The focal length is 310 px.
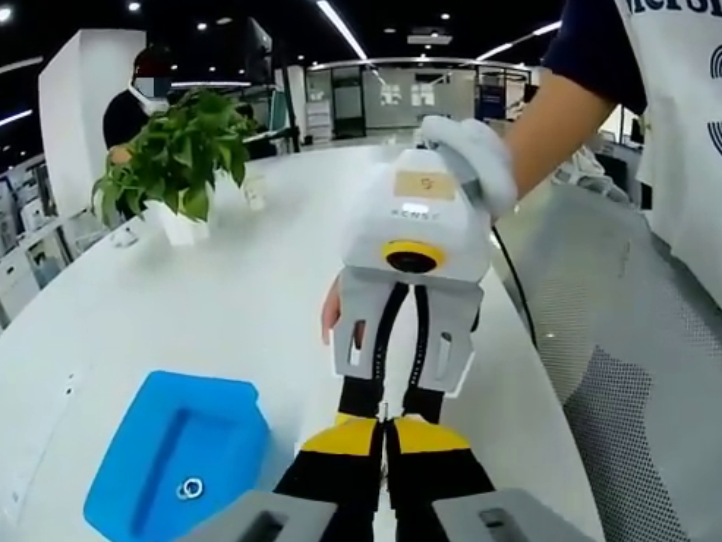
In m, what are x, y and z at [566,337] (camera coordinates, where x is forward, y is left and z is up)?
(0.278, -0.224, -0.072)

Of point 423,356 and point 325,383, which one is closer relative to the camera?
point 423,356

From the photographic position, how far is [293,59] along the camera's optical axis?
4.968 metres

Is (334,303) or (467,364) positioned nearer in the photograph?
(467,364)

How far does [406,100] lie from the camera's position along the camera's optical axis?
5.313 meters

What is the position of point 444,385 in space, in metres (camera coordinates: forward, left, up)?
(0.159, -0.046, -0.064)

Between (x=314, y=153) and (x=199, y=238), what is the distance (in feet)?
3.686

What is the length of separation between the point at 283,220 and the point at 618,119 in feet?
16.720

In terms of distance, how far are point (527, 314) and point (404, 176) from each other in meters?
0.293

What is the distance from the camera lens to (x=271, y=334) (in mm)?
349

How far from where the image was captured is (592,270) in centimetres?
26.7

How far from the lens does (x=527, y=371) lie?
0.853 feet

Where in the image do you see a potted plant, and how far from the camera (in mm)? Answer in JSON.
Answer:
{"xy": [173, 153], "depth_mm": 468}

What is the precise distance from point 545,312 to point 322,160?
1.256 metres

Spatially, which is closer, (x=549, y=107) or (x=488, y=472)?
(x=488, y=472)

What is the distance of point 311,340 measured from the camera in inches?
13.26

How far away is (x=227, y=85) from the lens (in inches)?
179.78

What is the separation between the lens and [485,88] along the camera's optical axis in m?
4.941
